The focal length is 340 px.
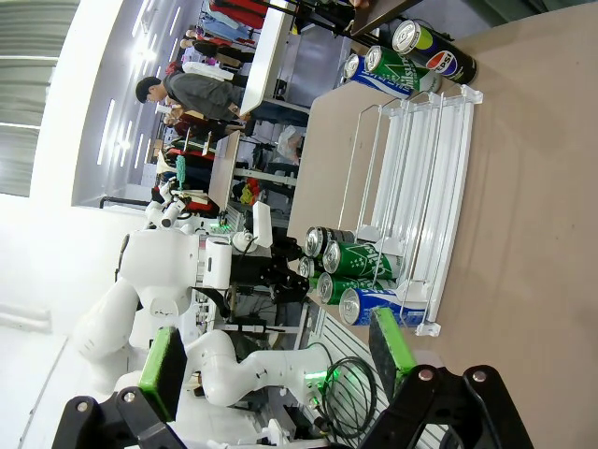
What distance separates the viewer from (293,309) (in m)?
3.04

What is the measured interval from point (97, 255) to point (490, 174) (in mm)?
4129

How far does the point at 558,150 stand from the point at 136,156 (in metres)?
5.70

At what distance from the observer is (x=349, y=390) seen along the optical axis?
895 millimetres

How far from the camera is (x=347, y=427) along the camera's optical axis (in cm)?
86.6

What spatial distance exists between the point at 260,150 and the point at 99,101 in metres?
2.21

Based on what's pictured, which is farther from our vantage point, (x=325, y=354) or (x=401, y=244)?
(x=325, y=354)

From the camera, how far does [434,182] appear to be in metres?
0.52

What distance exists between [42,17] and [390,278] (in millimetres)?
5001

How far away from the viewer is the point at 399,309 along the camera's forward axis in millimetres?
468

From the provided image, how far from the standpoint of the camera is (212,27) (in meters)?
3.90

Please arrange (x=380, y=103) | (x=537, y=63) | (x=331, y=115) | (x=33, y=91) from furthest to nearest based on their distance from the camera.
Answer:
(x=33, y=91) > (x=331, y=115) > (x=380, y=103) > (x=537, y=63)

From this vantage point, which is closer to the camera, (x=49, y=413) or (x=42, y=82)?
(x=49, y=413)

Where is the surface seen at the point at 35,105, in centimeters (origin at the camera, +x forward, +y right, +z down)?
(307.2, -322.8, -155.1)

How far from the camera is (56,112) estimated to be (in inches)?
124.22

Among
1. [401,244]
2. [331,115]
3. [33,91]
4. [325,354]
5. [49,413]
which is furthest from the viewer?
[33,91]

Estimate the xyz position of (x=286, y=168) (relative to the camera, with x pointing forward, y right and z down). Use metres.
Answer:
(3.662, -0.141, -0.684)

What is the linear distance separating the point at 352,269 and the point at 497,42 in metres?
0.43

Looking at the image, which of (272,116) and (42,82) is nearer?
(272,116)

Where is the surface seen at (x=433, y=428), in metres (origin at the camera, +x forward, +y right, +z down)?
(0.600, 0.283, 0.417)

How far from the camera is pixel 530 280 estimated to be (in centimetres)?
34.5

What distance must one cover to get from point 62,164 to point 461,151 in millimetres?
4201

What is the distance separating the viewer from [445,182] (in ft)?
1.63
